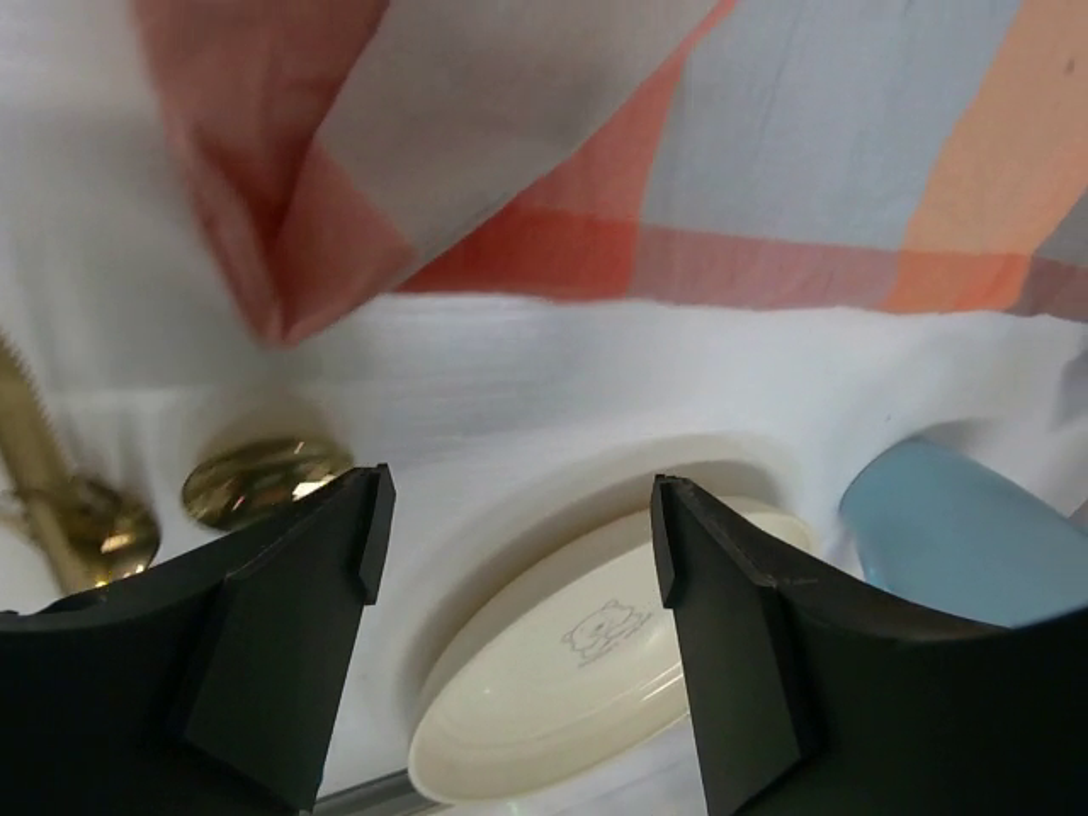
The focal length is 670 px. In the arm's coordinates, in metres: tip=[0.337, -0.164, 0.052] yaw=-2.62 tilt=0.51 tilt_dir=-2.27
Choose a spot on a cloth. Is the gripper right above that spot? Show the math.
Cloth: pixel (757, 153)
Going straight down, the gripper lands at: (453, 390)
Offset right in the image ≈ 0.082 m
Offset up in the image ≈ 0.052 m
Image right, in the arm's axes = (cos(yaw), sin(yaw)) = (cos(-2.62), sin(-2.62)) = (-0.867, -0.498)
Image up, in the arm's axes = (-sin(yaw), cos(yaw)) = (0.498, -0.867)
Move = offset right * image right + offset up * image up = 0.082 * (-0.867, -0.498) + 0.052 * (0.498, -0.867) = (-0.045, -0.086) m
Goal = tip + move = (0.337, -0.164) + (-0.045, -0.086) = (0.292, -0.250) m
Length of the move = sqrt((-0.045)^2 + (-0.086)^2) = 0.097 m
Lined up (within 0.02 m)? 0.097 >= 0.02, so no
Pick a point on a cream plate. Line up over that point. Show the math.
Cream plate: pixel (561, 675)
Going straight down, the gripper lands at: (453, 390)
Offset right in the image ≈ 0.039 m
Offset up in the image ≈ -0.192 m
Image right, in the arm's axes = (cos(yaw), sin(yaw)) = (cos(-2.62), sin(-2.62)) = (-0.867, -0.498)
Image up, in the arm's axes = (-sin(yaw), cos(yaw)) = (0.498, -0.867)
Move = offset right * image right + offset up * image up = 0.039 * (-0.867, -0.498) + (-0.192) * (0.498, -0.867) = (-0.129, 0.147) m
Goal = tip + move = (0.337, -0.164) + (-0.129, 0.147) = (0.208, -0.017) m
Length of the move = sqrt((-0.129)^2 + 0.147^2) = 0.196 m
Lined up before moving (within 0.02 m)? 0.196 >= 0.02, so no
